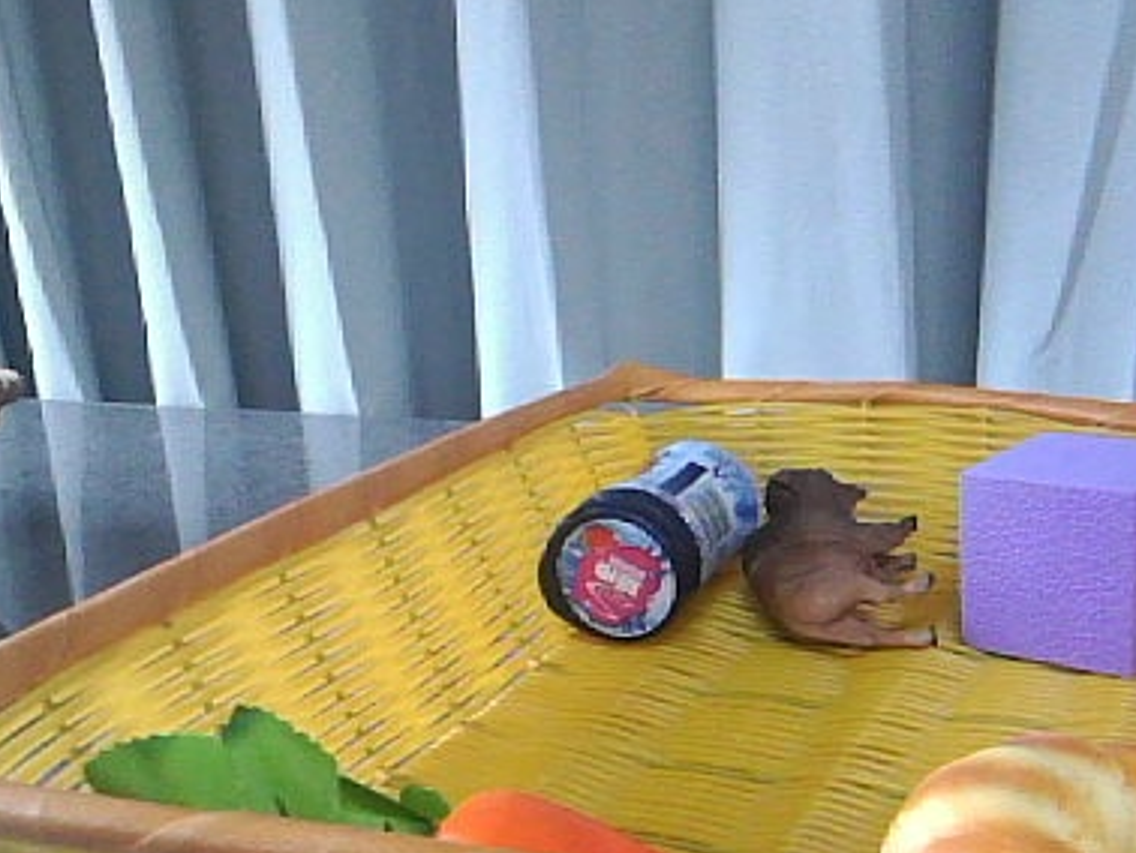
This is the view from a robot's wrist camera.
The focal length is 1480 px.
After applying np.flipud to the image, which would appear higher, the small can at (653,533) or the carrot at (494,818)?
[A] the carrot [B] the small can
=> [A] the carrot
Sweeping sideways from the photo's centre, which direction gets you to the croissant at (1029,830) before you hit the edge, left or right?
[A] right [B] left
=> [A] right
Suppose scene points in front of the lens get negative z values. Which object's z is the minimum of the two, the purple cube at (1080,530) or the carrot at (494,818)?
[A] the carrot [B] the purple cube
=> [B] the purple cube
If the carrot at (494,818) were put where the small can at (653,533) is and the small can at (653,533) where the carrot at (494,818) is, would the small can at (653,533) be moving away from the camera?
[A] yes [B] no
=> [B] no
Seen from the camera, does reaching the small can at (653,533) from its left put the hand between the purple cube at (1080,530) and the small can at (653,533)?
[A] no [B] yes
=> [A] no
After spinning the image a full circle, would the croissant at (1029,830) lie left or right of centre?
[A] right [B] left
=> [A] right
